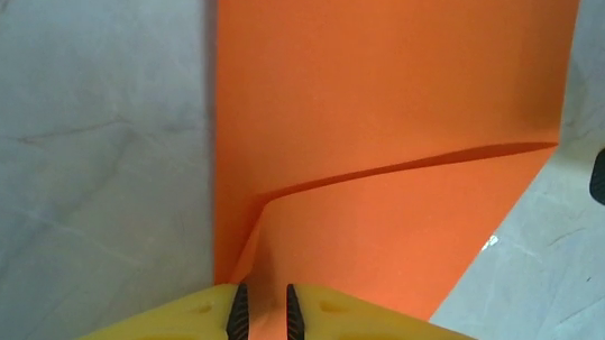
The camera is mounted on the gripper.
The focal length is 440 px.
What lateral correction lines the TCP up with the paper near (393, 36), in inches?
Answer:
right by 1.0 in
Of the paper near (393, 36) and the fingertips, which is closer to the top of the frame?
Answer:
the paper near (393, 36)
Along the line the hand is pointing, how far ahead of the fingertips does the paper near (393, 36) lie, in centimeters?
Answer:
about 2.3 cm
